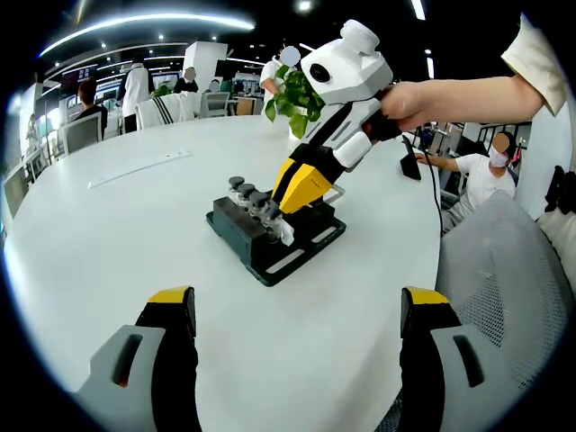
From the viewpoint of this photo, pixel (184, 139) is 54 centimetres away.
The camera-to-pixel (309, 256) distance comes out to 21 centimetres.
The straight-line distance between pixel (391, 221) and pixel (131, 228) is 42 centimetres.
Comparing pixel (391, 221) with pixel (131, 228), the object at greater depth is pixel (391, 221).
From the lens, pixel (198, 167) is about 37 centimetres away.
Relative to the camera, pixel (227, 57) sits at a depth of 330 centimetres.
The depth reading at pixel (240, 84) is 443 centimetres.
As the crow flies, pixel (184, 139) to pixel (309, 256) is 59 centimetres.
